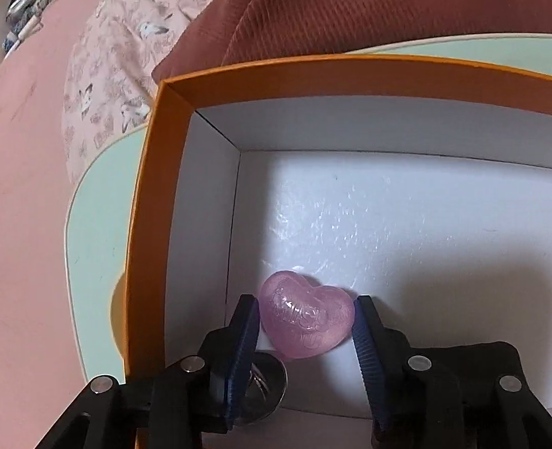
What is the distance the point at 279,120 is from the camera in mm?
110

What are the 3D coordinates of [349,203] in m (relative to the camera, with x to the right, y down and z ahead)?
(0.030, -0.009, 0.125)

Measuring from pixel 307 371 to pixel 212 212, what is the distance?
7.8 cm

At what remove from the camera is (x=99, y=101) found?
0.399 metres

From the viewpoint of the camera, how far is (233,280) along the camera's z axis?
0.447 ft

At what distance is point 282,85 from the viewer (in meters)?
0.088

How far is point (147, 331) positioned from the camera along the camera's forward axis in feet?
0.299

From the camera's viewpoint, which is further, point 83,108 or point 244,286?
point 83,108

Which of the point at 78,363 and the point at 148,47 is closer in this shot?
the point at 78,363

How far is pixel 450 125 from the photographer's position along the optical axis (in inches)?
3.60

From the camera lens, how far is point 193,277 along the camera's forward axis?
11.5 centimetres

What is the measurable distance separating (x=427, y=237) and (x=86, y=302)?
194mm

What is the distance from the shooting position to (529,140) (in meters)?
0.085

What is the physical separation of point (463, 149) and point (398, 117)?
0.037 m

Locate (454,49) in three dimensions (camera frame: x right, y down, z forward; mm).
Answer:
(87, -88, 118)

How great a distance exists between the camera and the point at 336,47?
13.7 centimetres

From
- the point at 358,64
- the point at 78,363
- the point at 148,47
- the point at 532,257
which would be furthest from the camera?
the point at 148,47

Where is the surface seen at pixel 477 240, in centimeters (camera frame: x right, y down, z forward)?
(8.2, 0.7, 10.8)

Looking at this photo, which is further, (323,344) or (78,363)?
(78,363)

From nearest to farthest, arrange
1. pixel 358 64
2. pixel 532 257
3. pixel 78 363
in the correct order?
pixel 358 64, pixel 532 257, pixel 78 363

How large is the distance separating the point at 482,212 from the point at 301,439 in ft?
0.392

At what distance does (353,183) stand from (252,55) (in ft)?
0.310
